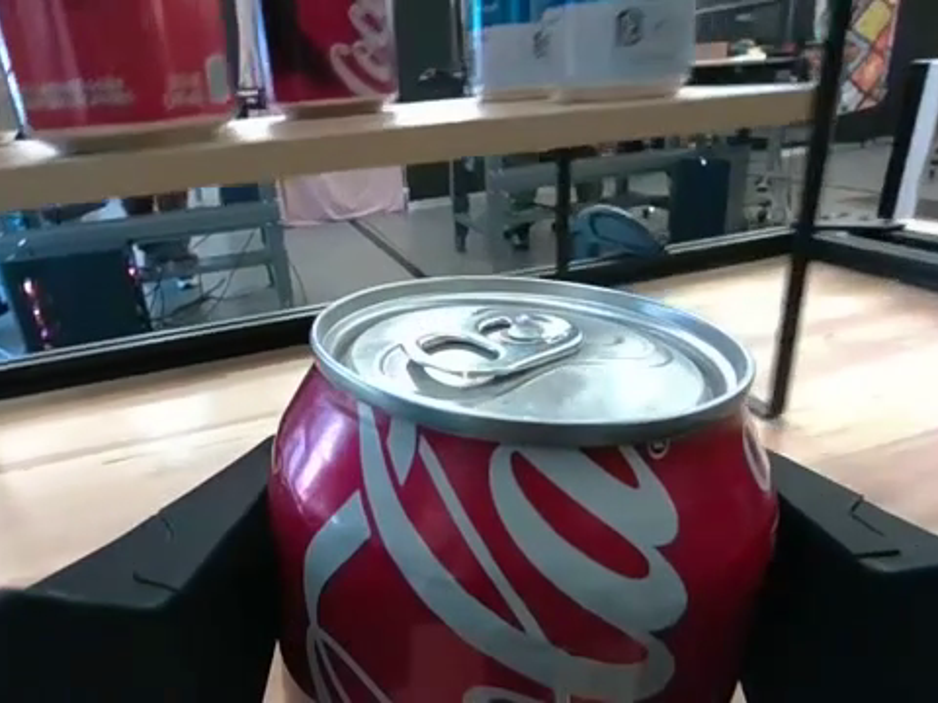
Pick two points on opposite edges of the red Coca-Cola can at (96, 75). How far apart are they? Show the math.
Real span ≈ 5.7 cm
Edges: (16, 75), (227, 75)
Apparent span = 227 − 16 = 211 px
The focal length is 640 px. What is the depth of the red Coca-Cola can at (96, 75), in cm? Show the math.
Distance = focal length × real span ÷ apparent span = 640 × 5.7 ÷ 211 = 17.3 cm
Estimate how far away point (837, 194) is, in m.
4.07
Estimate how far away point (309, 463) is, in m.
0.07
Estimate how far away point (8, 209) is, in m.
0.18
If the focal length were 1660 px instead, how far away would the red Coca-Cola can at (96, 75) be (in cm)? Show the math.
Distance = focal length × real span ÷ apparent span = 1660 × 5.7 ÷ 211 = 44.8 cm
